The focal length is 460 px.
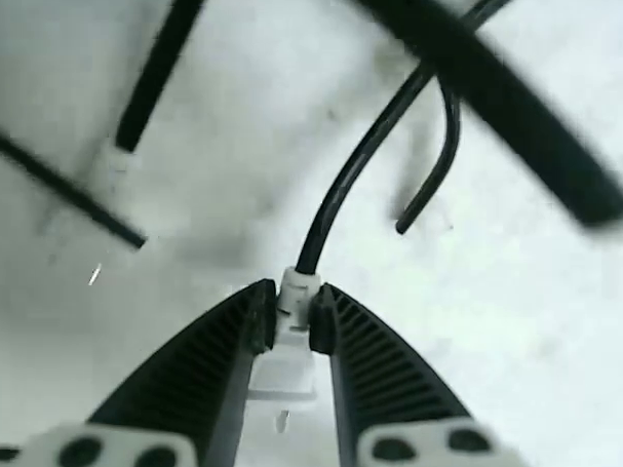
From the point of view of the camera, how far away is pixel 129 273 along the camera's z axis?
0.15 metres

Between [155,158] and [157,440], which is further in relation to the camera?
[155,158]

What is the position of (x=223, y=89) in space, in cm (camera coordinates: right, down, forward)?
(-2.0, -3.3, 10.7)

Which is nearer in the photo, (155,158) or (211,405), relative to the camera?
(211,405)

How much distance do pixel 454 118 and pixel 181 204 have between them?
0.247ft

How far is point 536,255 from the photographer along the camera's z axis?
151 mm

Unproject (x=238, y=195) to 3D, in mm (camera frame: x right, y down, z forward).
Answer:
(-20, -11, 129)

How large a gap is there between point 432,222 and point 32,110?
10.9 centimetres

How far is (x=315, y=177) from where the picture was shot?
12.6cm

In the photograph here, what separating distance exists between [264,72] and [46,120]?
0.05 m

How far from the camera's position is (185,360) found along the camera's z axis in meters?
0.10

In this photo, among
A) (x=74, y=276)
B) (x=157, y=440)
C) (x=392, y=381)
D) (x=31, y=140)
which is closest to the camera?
(x=157, y=440)

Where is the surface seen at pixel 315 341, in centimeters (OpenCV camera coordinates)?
(0.1, 2.8, 12.0)

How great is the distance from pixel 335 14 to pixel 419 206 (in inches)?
2.17

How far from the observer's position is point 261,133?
11.6 cm

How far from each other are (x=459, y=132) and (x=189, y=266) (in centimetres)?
8.8

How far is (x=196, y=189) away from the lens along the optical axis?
12.7cm

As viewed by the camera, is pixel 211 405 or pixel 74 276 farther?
pixel 74 276

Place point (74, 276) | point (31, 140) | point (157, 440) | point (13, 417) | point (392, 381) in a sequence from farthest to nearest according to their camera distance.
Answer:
point (13, 417) → point (74, 276) → point (31, 140) → point (392, 381) → point (157, 440)

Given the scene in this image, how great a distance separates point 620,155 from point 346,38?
0.267 ft

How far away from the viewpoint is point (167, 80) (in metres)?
0.10

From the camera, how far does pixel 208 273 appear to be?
0.15 metres

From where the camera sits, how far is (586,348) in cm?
18.8
